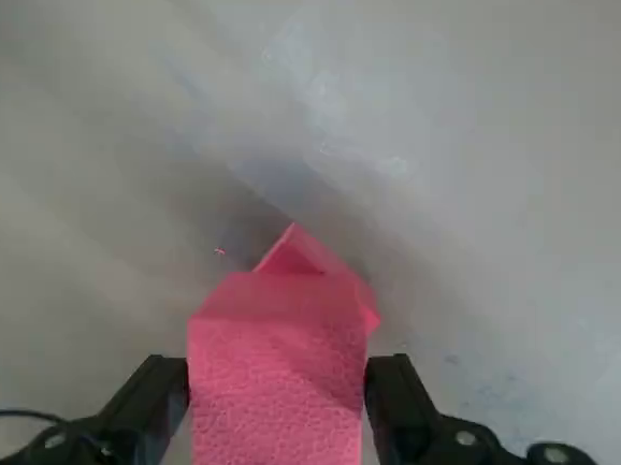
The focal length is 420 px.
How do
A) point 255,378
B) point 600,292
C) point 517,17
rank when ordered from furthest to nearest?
1. point 600,292
2. point 517,17
3. point 255,378

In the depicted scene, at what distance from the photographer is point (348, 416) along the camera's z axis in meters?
0.134

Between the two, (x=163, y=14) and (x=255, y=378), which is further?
(x=163, y=14)

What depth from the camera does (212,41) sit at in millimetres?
235

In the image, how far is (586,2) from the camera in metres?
0.227

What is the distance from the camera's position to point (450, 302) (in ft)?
0.848

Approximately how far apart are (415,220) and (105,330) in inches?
8.24

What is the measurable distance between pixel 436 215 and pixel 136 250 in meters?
0.185

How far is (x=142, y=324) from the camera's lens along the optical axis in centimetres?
26.6

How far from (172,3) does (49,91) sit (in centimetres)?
9.0

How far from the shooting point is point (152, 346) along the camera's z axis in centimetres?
26.9

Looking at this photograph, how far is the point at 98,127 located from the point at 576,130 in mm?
280

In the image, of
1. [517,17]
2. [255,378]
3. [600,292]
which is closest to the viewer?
[255,378]

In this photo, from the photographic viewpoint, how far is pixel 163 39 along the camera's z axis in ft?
0.773

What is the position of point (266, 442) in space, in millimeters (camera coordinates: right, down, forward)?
(-15, 70, 138)

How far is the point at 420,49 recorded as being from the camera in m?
0.233

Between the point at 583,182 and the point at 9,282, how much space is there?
1.185 ft

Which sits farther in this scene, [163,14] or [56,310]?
[56,310]

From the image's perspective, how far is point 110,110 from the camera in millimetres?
243

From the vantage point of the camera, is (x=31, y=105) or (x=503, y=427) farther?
(x=503, y=427)

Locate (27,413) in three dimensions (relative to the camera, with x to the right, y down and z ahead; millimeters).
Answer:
(-194, 125, 280)

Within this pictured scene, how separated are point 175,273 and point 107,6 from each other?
0.523ft

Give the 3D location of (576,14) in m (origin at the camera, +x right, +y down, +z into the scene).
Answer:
(0.146, -0.120, 0.228)
